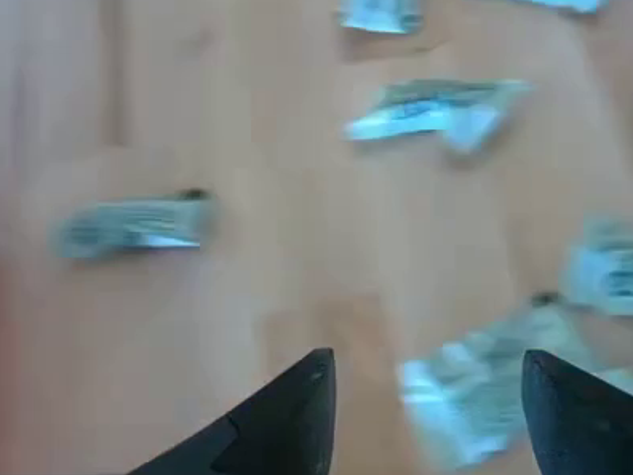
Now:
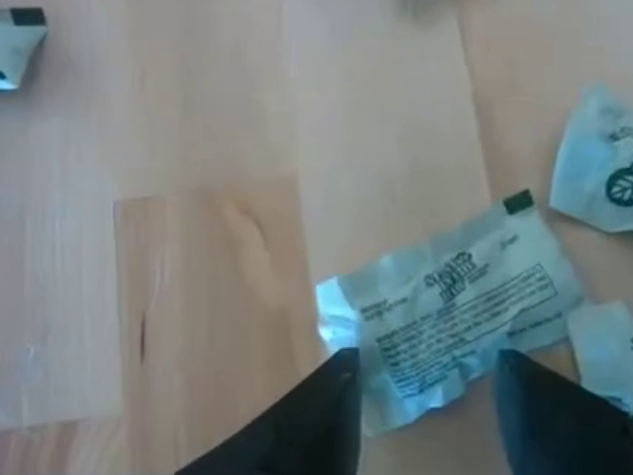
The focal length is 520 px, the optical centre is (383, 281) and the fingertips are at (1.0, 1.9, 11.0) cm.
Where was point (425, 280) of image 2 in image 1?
[481, 358]
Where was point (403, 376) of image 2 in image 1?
[467, 428]
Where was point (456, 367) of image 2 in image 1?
[506, 420]
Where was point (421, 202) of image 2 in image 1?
[473, 303]
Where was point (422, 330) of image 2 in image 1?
[479, 393]
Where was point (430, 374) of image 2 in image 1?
[486, 425]
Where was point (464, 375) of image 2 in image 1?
[512, 426]
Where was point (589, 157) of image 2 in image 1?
[590, 265]
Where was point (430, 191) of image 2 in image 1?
[480, 294]
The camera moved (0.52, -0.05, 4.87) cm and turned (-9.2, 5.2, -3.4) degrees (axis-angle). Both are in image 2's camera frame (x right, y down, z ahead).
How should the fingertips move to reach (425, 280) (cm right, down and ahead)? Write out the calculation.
Match in image 1: (481, 358)
Lens distortion: small
Without the rotation = (481, 358) rotated by (9.2, -5.2, 3.4) degrees = (430, 278)
Disparity in x = 430 - 425 = 5 px, too small to triangulate
Estimated depth ~ 10.8 cm
Right of the camera = (x - centre x) * depth / focal length = (425 - 383) * 10.8 / 520 = 0.9 cm
Down from the camera = (y - centre y) * depth / focal length = (280 - 281) * 10.8 / 520 = 0.0 cm
Offset = (right, down, depth) - fingertips = (0.9, 0.0, 10.8) - (1.0, 1.9, 11.0) = (-0.1, -1.9, -0.2) cm
Between the fingers? no
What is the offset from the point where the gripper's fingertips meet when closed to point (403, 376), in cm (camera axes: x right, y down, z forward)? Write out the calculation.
Match in image 1: (467, 428)
Lens distortion: small
Without the rotation = (467, 428) rotated by (9.2, -5.2, 3.4) degrees = (411, 343)
Disparity in y = 343 - 376 = -33 px
Pixels from centre = 343 - 281 = 62 px
Depth = (focal length * move down - pixels from centre * move ahead) / disparity = (520 * (-0.05) - 62 * 4.87) / (-33) = (-26 - 301.94) / (-33) = -327.94 / (-33) = 9.9 cm
Right of the camera = (x - centre x) * depth / focal length = (403 - 383) * 9.9 / 520 = 0.4 cm
Down from the camera = (y - centre y) * depth / focal length = (376 - 281) * 9.9 / 520 = 1.8 cm
Offset = (right, down, depth) - fingertips = (0.4, 1.8, 9.9) - (1.0, 1.9, 11.0) = (-0.6, -0.1, -1.1) cm
Between the fingers? yes
